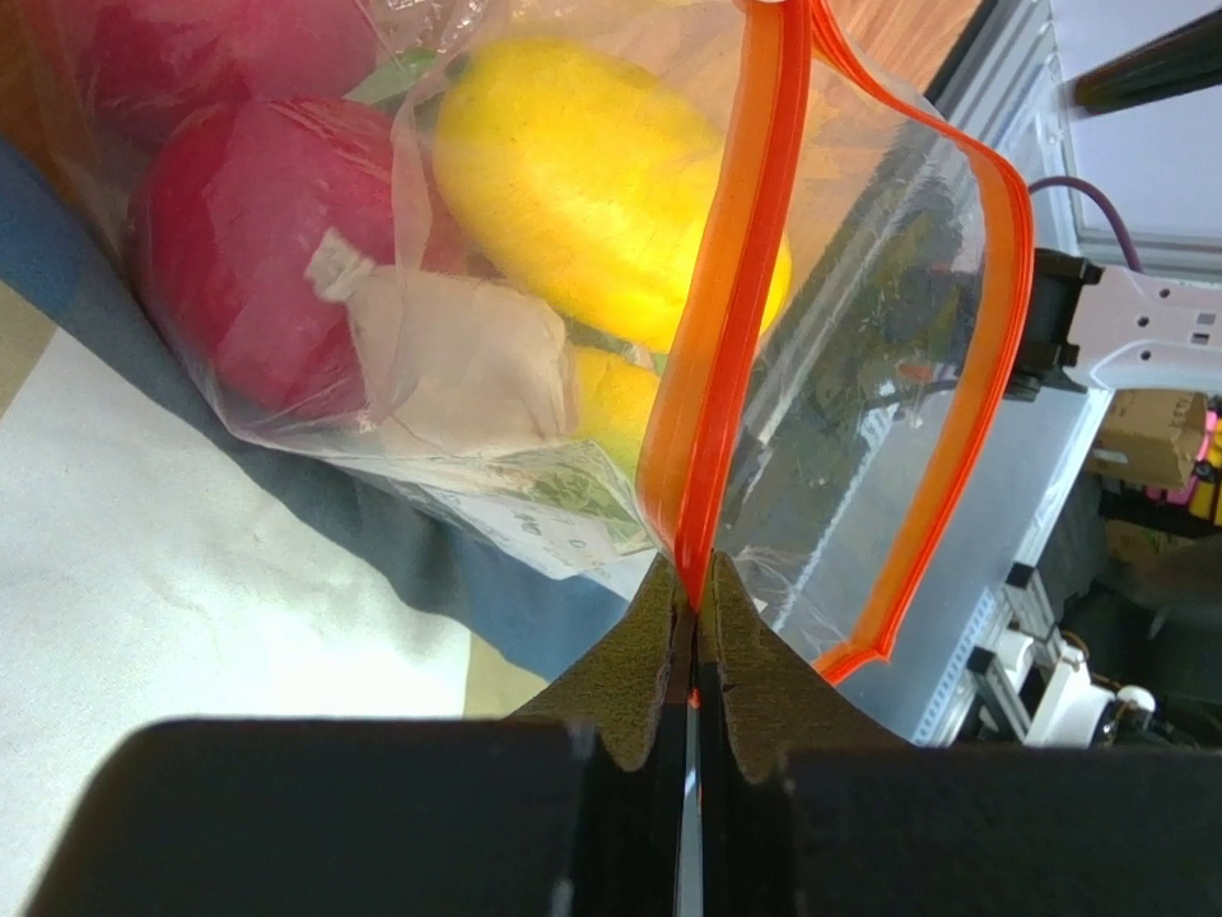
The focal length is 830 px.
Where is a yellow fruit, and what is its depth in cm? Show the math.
Position in the image: (578, 154)
Edge pixels: (531, 291), (618, 58)
Size in the image = √((618 - 531)² + (291 - 58)²) = 249 px
Physical size ≈ 5.2 cm
Distance = focal length · physical size / size in the image = 830 · 5.2 / 249 = 17.3 cm
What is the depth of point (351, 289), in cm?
16.5
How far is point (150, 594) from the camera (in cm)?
15.6
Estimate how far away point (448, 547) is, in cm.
26.8
